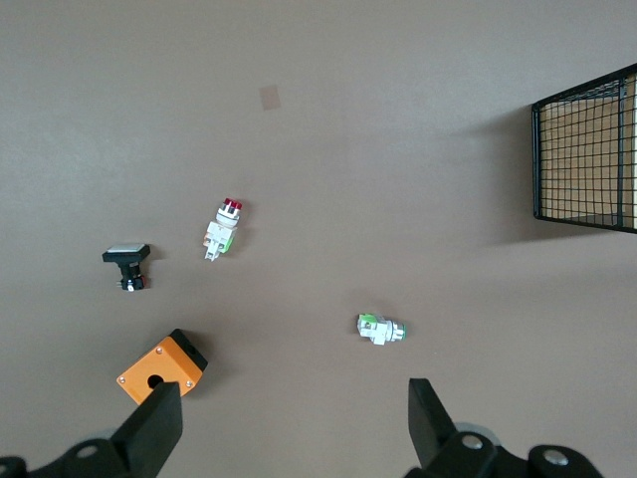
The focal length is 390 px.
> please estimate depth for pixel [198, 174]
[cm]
approx. 51.6 centimeters
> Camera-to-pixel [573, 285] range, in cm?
approx. 55.1 centimeters
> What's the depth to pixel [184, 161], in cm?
approx. 51.3 centimeters
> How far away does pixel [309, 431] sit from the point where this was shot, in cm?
approx. 57.7 centimeters
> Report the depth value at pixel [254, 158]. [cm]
approx. 51.5 centimeters
